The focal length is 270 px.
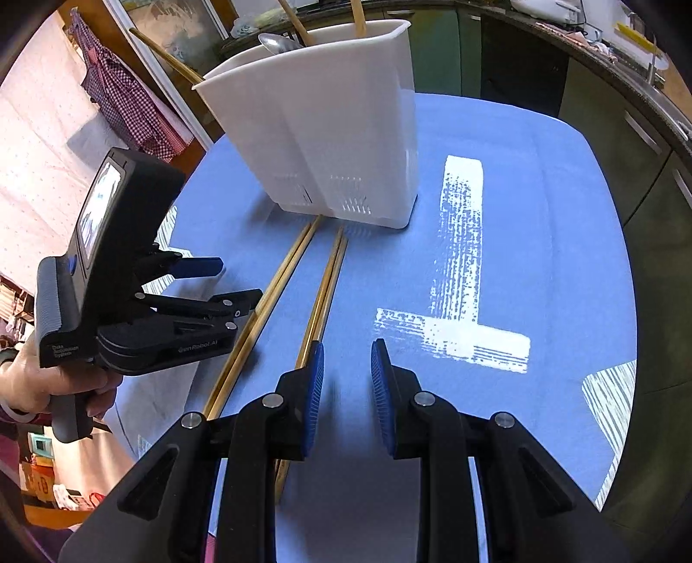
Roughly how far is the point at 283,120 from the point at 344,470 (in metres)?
0.233

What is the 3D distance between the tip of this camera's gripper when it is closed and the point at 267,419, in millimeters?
63

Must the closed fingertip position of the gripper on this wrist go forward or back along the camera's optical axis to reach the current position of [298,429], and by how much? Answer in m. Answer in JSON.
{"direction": "back", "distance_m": 0.058}

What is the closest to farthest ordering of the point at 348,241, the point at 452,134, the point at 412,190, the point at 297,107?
the point at 297,107
the point at 412,190
the point at 348,241
the point at 452,134

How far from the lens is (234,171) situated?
327mm

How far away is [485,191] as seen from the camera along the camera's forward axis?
0.216 m

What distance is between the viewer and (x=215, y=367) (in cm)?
20.7

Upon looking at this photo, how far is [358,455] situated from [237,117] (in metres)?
0.244

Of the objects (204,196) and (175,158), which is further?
(175,158)

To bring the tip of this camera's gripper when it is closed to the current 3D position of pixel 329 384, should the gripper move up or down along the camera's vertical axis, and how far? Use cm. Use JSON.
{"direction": "down", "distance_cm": 3.3}

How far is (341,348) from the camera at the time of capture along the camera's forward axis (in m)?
0.190

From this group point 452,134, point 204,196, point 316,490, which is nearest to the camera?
point 316,490

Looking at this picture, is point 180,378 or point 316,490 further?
point 180,378

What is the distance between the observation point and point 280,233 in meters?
0.251

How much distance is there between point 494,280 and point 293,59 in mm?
196

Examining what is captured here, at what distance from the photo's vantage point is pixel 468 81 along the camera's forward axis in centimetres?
104.3

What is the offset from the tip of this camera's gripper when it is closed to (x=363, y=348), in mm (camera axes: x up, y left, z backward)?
(-8, -13, -57)

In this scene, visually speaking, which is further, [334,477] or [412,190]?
[412,190]

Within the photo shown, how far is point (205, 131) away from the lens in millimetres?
918

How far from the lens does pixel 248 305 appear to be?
0.194 metres

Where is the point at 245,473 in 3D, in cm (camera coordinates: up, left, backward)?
(-4.5, 2.4, -5.0)

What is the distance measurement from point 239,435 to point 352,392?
0.122m

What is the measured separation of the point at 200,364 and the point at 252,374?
2.38 inches

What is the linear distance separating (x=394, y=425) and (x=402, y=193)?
0.505ft

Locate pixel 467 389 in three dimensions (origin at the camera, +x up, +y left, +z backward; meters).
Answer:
(-0.069, -0.083, -0.156)

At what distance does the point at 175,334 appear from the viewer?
121 millimetres

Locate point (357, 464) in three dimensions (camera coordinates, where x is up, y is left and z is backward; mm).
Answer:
(-121, -10, -152)
